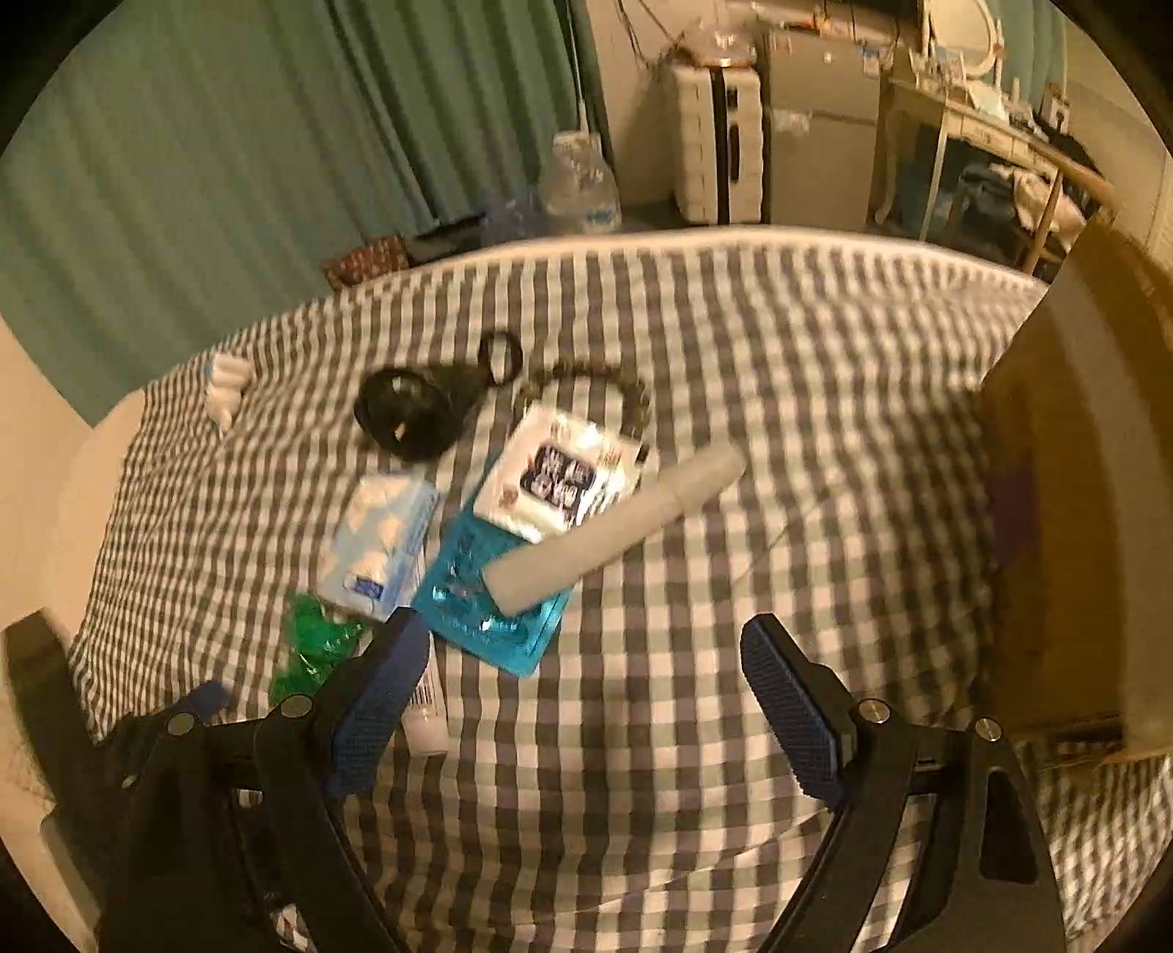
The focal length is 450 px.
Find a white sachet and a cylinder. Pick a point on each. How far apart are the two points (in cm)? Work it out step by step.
White sachet: pixel (565, 470), depth ~ 20.6 cm
Cylinder: pixel (616, 528), depth ~ 19.6 cm
Offset in the image plane ~ 3.4 cm
Depth offset = 20.6 - 19.6 = 1.0 cm
Distance = sqrt(offset in the image plane**2 + depth offset**2) = sqrt(3.4**2 + 1.0**2) = 3.5 cm
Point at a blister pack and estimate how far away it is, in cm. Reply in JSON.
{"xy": [484, 609], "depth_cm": 19.2}
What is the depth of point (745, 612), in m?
0.18
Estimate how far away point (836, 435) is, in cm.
21.0
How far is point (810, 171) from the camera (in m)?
1.07
